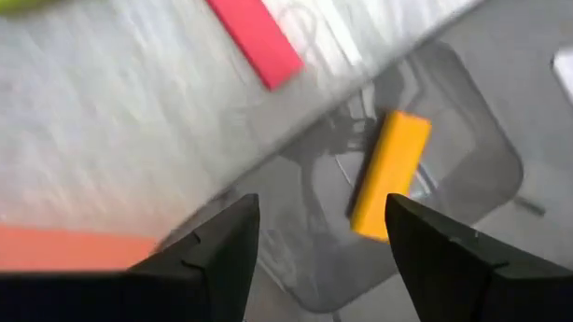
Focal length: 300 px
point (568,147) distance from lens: 0.19 meters
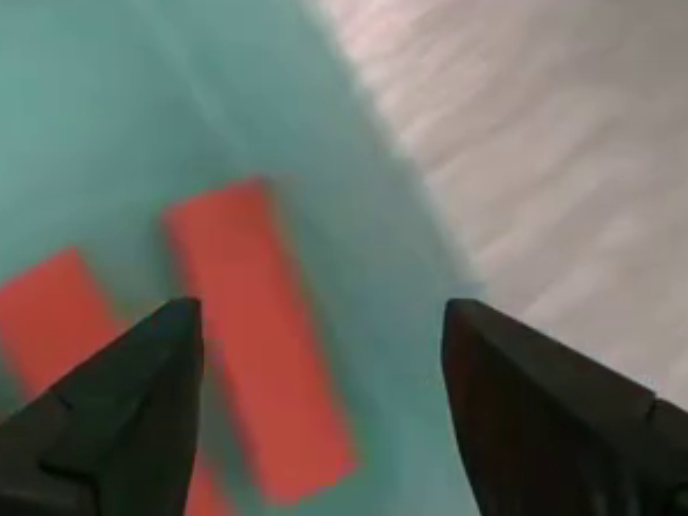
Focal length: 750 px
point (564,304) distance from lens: 0.23 meters
